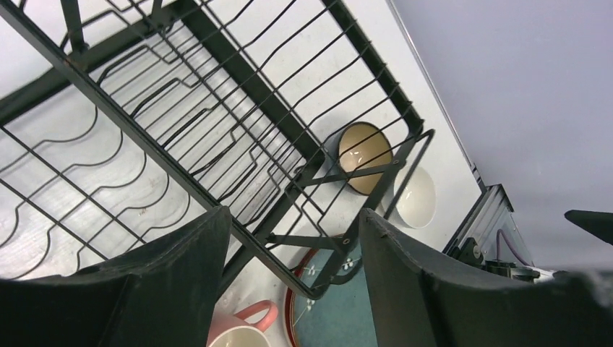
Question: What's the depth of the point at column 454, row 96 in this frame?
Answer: Approx. 78.9 cm

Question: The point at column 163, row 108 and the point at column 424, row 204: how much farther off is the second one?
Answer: Approx. 18.8 cm

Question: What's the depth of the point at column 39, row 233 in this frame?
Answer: Approx. 33.1 cm

